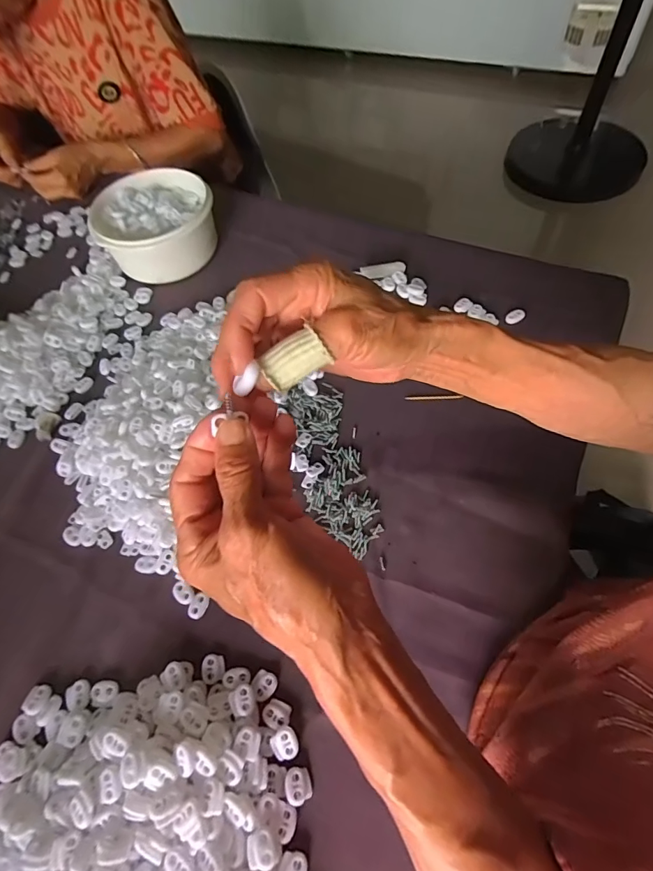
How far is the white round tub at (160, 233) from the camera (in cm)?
62.2
